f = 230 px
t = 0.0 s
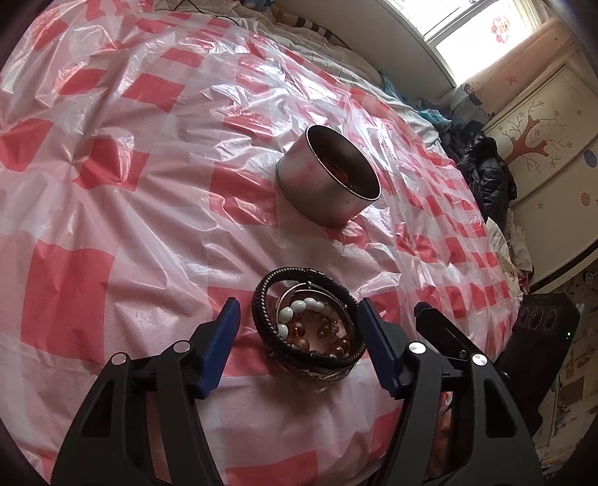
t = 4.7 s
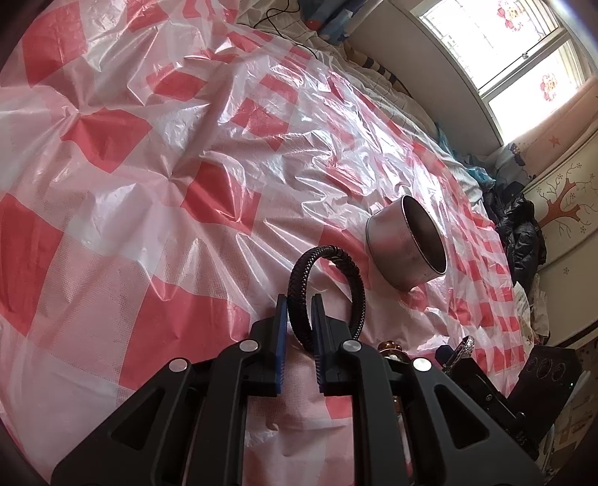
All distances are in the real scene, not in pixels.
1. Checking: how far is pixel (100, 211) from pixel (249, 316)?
It's about 9.5cm.
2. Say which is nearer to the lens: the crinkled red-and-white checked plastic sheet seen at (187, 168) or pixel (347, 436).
The closer one is pixel (347, 436).
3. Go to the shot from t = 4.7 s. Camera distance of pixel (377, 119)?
Pixel (377, 119) sits about 50.4cm away.
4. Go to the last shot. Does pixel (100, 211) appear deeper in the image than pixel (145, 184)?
no
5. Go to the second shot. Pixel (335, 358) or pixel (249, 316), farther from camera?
Pixel (249, 316) is further away.
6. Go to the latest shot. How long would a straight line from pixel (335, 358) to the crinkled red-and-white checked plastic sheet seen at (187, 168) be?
Roughly 15.5cm.
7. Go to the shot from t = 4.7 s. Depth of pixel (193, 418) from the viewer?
It's about 5.4cm away.
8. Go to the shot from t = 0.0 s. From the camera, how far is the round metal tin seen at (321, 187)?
I'd say 18.6cm.
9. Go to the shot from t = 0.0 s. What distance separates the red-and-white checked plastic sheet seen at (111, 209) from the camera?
About 10.3cm.
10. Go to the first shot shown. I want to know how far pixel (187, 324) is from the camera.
Somewhere near 9.6cm.
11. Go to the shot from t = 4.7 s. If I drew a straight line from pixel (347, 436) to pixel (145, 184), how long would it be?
Roughly 20.1cm in a straight line.
